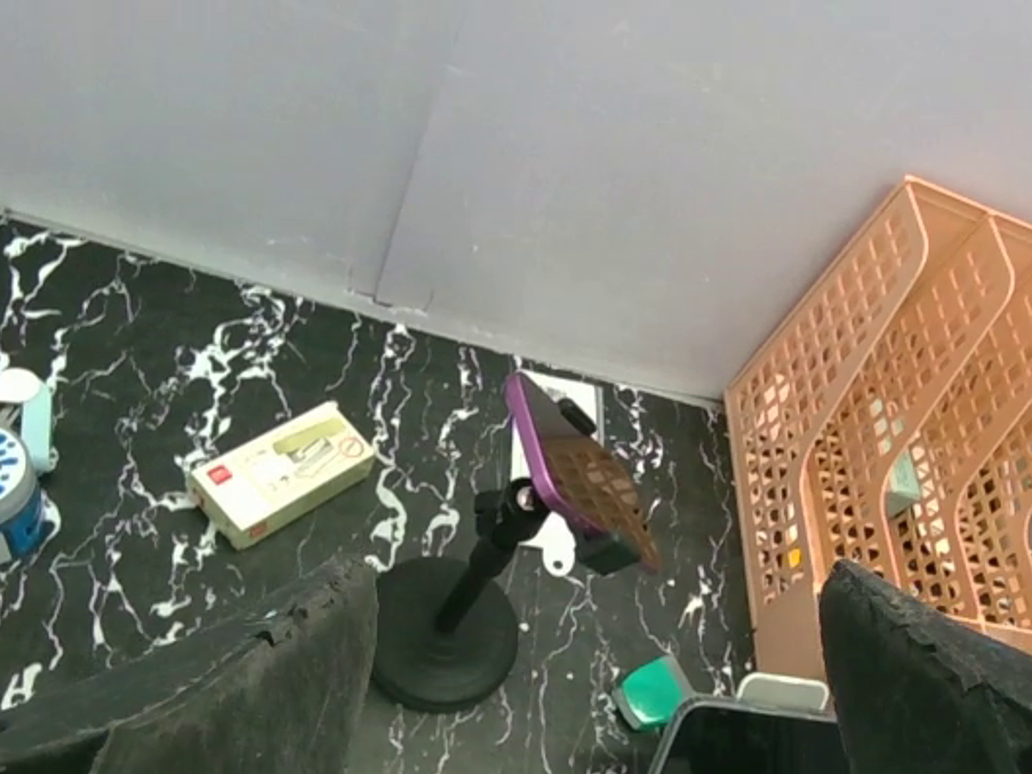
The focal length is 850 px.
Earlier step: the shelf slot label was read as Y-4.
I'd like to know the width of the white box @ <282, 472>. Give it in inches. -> 2.3 inches
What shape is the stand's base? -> Round
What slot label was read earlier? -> The slot label read earlier was Y-4.
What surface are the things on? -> A black marble-patterned surface with white veins
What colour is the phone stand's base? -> Black
